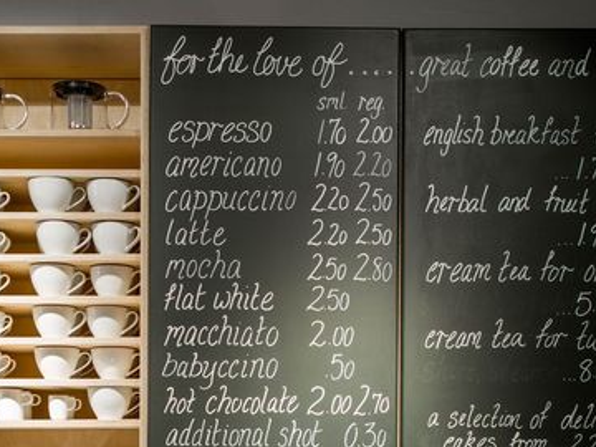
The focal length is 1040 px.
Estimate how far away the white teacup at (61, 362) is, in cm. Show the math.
Endpoints: (35, 361), (89, 361)
True size ≈ 14.5 cm
Size in pixels = 89 - 35 = 54 px
Distance from the camera = focal length × true size / size in pixels = 1040 × 14.5 / 54 = 279.3 cm
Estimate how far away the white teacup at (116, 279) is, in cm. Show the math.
Endpoints: (90, 280), (137, 280)
True size ≈ 12.6 cm
Size in pixels = 137 - 90 = 47 px
Distance from the camera = focal length × true size / size in pixels = 1040 × 12.6 / 47 = 278.8 cm
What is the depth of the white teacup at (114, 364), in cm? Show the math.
Endpoints: (90, 361), (137, 361)
True size ≈ 12.5 cm
Size in pixels = 137 - 90 = 47 px
Distance from the camera = focal length × true size / size in pixels = 1040 × 12.5 / 47 = 276.6 cm
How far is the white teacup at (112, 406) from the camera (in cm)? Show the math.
Endpoints: (88, 402), (137, 402)
True size ≈ 13.0 cm
Size in pixels = 137 - 88 = 49 px
Distance from the camera = focal length × true size / size in pixels = 1040 × 13.0 / 49 = 275.9 cm
